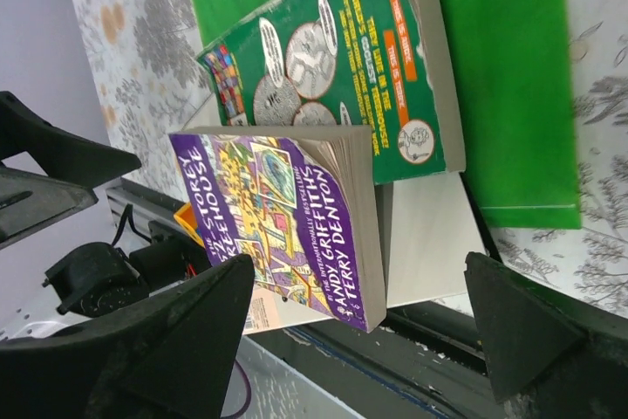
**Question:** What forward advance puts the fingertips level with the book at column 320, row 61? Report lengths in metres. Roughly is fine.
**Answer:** 0.14

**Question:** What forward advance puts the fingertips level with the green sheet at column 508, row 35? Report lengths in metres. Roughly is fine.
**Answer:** 0.11

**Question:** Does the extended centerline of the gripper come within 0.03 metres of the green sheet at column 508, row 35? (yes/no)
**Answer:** no

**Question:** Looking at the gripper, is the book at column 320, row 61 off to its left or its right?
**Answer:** left

